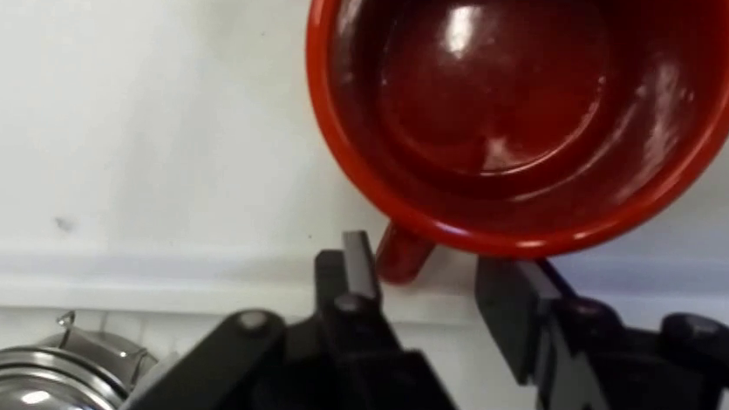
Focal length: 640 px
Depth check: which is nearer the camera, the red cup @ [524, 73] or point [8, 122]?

the red cup @ [524, 73]

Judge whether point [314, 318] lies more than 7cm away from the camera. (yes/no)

yes

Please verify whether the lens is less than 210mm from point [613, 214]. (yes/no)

yes

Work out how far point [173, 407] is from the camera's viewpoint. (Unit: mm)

~94mm

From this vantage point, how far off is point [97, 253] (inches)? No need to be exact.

~10in

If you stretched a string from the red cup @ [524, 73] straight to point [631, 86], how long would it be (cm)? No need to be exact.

~3cm

